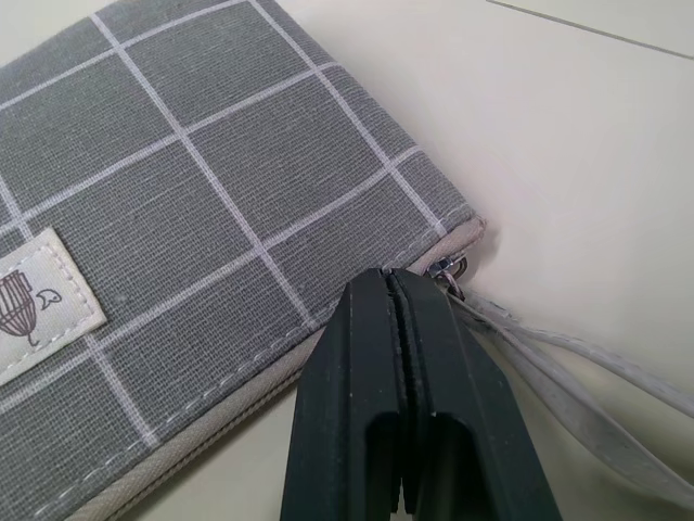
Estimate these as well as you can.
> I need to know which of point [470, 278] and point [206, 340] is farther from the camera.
point [470, 278]
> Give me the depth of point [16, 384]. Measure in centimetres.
8.5cm
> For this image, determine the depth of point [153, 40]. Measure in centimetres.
11.6cm
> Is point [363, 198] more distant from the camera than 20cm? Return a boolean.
false
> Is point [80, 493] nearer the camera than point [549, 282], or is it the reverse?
point [80, 493]
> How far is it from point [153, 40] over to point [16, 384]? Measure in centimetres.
9.2cm
